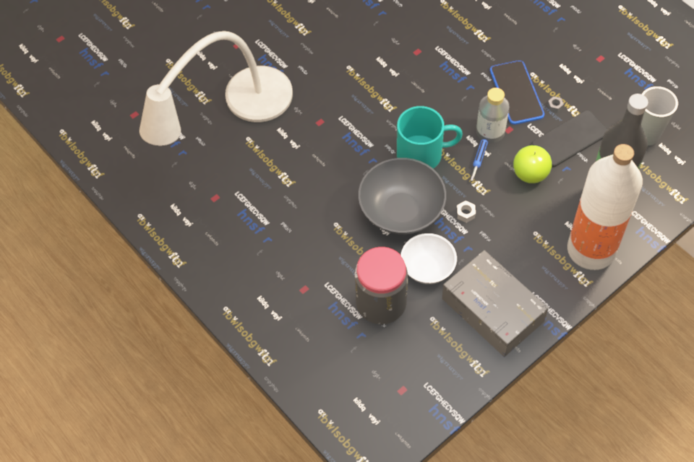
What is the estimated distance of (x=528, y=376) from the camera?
274.1 cm

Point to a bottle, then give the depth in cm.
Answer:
(604, 209), 186.2 cm

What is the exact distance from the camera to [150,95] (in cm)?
191.3

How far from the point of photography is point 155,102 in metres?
1.907

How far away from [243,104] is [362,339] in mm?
546

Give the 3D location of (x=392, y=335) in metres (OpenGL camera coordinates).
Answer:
(0.080, -0.182, -1.982)

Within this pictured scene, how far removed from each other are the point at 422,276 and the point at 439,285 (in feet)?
0.115

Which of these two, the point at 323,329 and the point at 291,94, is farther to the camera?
the point at 291,94

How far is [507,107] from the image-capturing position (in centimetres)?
211.5

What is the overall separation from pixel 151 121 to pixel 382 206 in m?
0.456

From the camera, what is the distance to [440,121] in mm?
2101

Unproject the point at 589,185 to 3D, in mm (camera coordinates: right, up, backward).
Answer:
(395, 75, -1854)

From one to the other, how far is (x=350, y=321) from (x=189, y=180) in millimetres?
425

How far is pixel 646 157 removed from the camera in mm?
2154

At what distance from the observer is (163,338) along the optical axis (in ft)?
9.231

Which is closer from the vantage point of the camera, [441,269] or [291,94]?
[441,269]

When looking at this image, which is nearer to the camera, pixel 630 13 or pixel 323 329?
pixel 323 329

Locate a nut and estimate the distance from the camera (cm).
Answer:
[465,206], 209.8 cm

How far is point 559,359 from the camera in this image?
2762 mm
